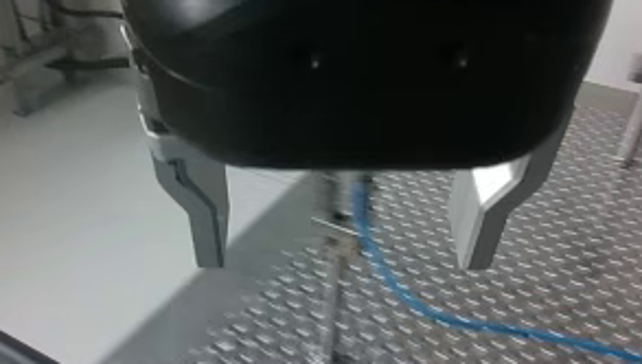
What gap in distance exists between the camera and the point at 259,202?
5.651 ft

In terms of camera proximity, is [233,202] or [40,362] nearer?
[40,362]

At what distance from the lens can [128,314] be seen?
139.6 centimetres

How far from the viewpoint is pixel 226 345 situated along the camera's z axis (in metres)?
0.45

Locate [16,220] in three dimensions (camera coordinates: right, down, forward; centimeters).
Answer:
(-76.4, 9.6, 164.1)

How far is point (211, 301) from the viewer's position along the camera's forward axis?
0.48 meters

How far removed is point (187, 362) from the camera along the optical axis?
1.433ft

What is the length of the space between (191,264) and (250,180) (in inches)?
13.97

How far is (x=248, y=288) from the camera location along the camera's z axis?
0.50 metres

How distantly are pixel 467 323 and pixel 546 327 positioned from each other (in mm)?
56

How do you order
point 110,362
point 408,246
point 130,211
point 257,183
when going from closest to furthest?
point 110,362 → point 408,246 → point 130,211 → point 257,183

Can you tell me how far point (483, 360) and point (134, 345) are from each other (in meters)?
0.24

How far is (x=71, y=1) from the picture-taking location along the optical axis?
6.772 ft

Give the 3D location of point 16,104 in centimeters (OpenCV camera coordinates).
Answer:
(-94.4, -24.1, 204.6)

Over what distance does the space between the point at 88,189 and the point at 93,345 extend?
0.55m

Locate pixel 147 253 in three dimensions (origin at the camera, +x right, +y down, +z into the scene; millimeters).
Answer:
(-409, 168, 1551)

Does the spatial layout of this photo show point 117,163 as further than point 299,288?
Yes

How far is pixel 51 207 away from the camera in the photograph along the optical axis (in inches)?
66.24

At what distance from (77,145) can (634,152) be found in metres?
1.62

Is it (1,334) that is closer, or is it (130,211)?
(1,334)

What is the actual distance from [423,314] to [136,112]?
1765 mm

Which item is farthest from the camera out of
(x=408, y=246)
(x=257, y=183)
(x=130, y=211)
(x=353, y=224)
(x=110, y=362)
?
(x=257, y=183)

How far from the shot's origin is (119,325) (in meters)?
1.37
